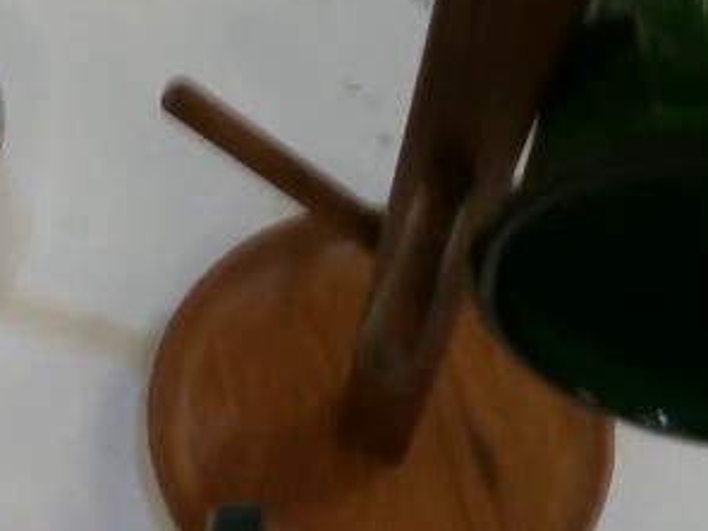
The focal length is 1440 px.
<question>Of the surface at column 39, row 386 and the surface at column 601, row 357, which lies nearer to the camera?</question>
<answer>surface at column 601, row 357</answer>
<question>how much deeper in the frame is the surface at column 147, row 450 than the surface at column 596, row 230
Measure in centimeters. Digits only.</question>
<answer>20.1</answer>
<question>Looking at this photo, what's the depth of the surface at column 120, row 228 in centimeters? Digits only.</question>
<answer>50.8</answer>
<question>Does the surface at column 319, row 434 or the surface at column 663, row 156 sit farther from the camera?</question>
<answer>surface at column 319, row 434</answer>
